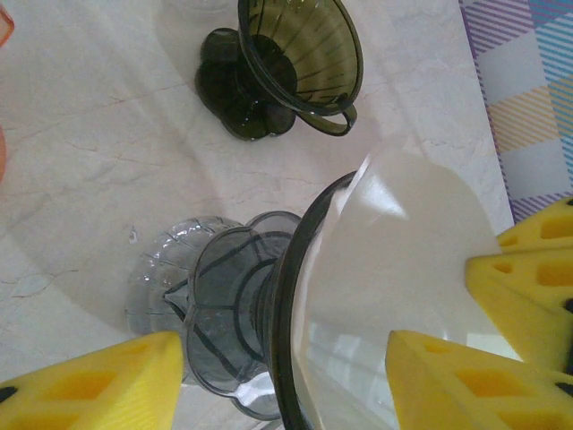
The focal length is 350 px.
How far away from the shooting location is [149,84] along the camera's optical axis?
24.9 cm

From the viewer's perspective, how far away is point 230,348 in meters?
0.147

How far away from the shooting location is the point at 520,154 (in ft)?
1.973

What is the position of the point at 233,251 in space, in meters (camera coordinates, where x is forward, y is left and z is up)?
(0.157, 0.021, -0.016)

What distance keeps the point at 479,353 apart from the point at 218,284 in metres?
0.105

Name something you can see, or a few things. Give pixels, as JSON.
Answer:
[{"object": "clear grey dripper", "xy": [285, 296]}]

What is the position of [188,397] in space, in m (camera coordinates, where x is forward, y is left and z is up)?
(0.238, 0.063, -0.123)

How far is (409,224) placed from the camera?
0.116 metres

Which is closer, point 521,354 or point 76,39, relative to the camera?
point 521,354

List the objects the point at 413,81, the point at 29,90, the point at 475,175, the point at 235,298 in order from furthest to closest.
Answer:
the point at 475,175
the point at 413,81
the point at 29,90
the point at 235,298

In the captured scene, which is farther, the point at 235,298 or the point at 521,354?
the point at 235,298

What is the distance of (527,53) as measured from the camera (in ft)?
1.848

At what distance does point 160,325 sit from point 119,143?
121mm

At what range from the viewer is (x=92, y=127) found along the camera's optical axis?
0.733 feet

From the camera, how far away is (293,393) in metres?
0.084

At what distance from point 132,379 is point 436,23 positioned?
60.8 cm

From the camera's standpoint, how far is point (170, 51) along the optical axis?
261 millimetres

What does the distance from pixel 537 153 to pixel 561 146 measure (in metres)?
0.033
